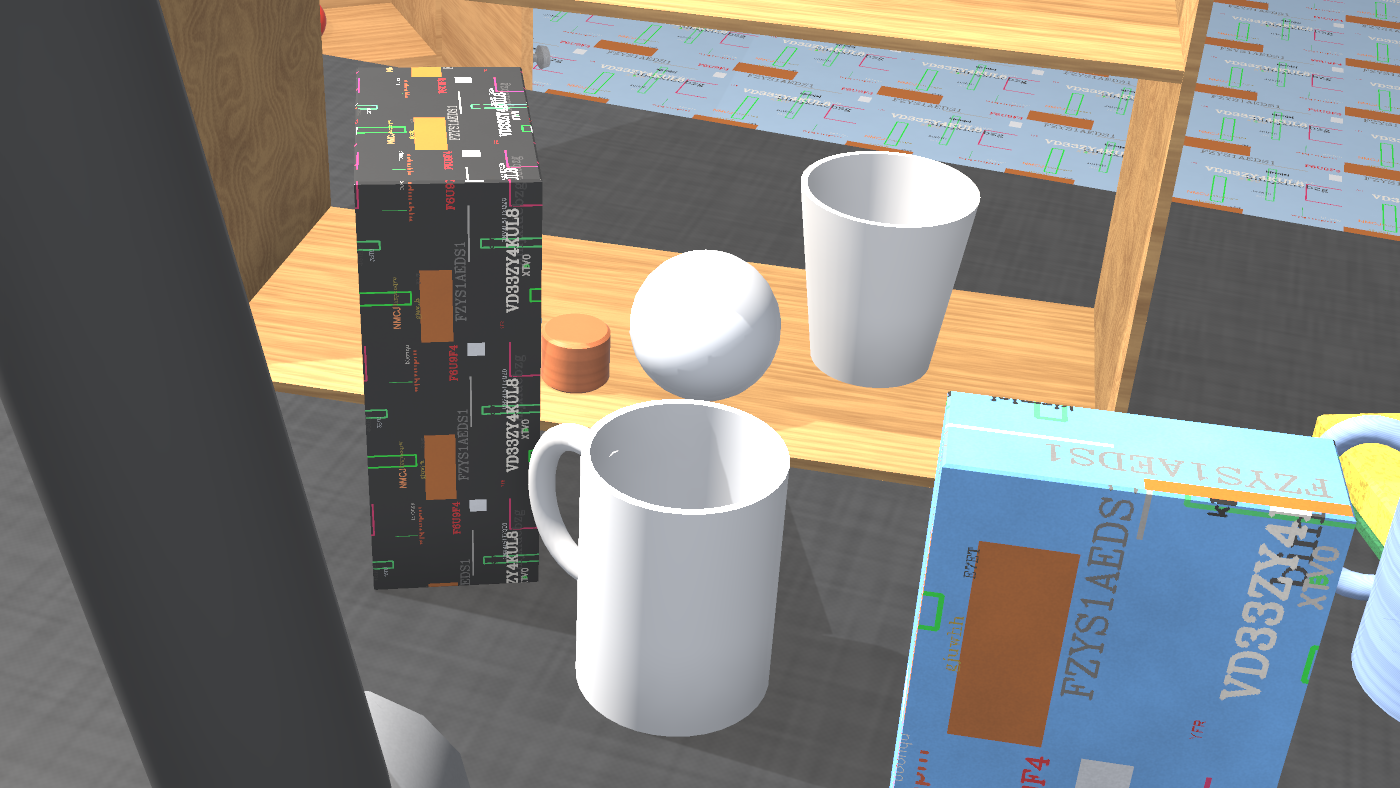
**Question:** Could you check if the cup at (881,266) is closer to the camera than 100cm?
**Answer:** Yes

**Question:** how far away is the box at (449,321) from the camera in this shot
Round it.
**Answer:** 63cm

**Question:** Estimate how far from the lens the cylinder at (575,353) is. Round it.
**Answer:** 79cm

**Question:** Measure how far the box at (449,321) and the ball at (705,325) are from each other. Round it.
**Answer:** 16cm

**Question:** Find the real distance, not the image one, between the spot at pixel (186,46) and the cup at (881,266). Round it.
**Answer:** 31cm

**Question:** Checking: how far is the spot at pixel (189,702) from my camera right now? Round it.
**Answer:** 36cm

